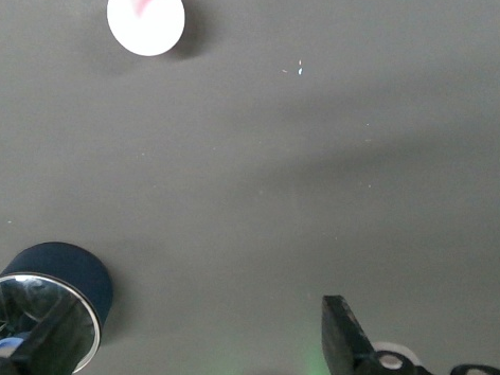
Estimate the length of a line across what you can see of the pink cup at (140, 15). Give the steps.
Real size ≈ 7.6 cm
Endpoints: (107, 15), (184, 15)
Size in pixels = 184 - 107 = 77 px
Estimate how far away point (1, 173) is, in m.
0.547
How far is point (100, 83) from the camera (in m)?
0.505
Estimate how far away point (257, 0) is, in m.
0.471
